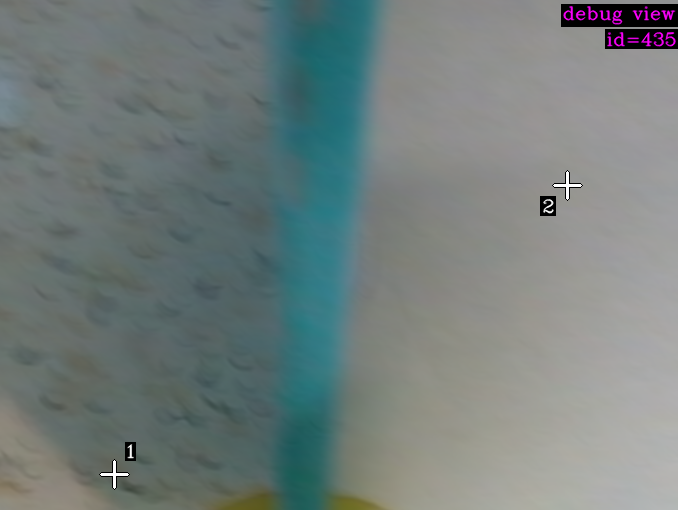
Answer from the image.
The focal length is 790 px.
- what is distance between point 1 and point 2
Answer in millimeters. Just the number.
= 91
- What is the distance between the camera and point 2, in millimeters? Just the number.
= 141
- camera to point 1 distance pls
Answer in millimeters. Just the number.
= 125
